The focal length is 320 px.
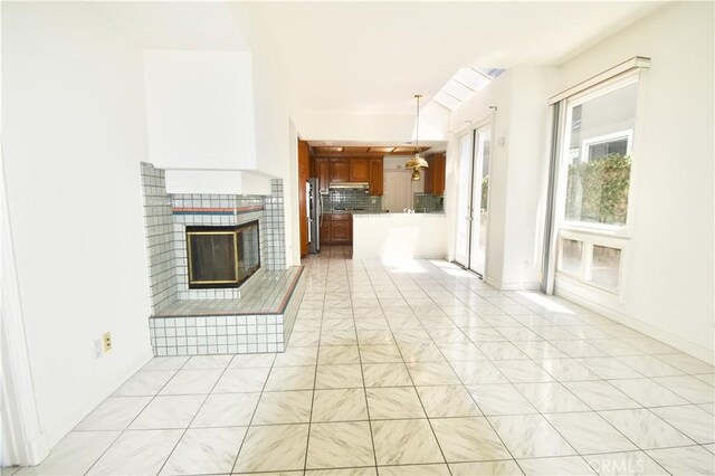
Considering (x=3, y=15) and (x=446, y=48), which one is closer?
(x=3, y=15)

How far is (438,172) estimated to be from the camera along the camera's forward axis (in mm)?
7625

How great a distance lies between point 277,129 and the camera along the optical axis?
3.32m

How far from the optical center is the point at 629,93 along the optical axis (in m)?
3.02

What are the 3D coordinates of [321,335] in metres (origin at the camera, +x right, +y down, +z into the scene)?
(-0.32, 0.86, 2.80)

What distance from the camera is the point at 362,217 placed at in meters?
6.25

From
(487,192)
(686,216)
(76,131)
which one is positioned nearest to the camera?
(76,131)

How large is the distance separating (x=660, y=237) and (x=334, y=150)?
595cm

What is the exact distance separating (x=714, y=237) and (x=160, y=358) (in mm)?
4150

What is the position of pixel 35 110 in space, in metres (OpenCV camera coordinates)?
(-1.50, -0.59, 1.49)

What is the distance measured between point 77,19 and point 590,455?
3.40 meters

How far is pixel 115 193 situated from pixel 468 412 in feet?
8.19

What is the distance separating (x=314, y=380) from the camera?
211cm

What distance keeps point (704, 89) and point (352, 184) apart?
628 centimetres

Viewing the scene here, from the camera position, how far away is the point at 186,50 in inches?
90.2

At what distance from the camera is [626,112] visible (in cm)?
305

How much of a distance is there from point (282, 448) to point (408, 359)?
113 cm

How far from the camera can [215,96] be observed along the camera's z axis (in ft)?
7.61

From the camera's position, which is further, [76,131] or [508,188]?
[508,188]

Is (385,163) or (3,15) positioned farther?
(385,163)

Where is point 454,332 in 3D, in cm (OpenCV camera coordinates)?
(87, 85, 286)

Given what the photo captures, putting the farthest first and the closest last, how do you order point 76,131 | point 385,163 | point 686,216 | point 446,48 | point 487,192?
point 385,163 > point 487,192 > point 446,48 > point 686,216 > point 76,131

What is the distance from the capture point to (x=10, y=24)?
139 centimetres
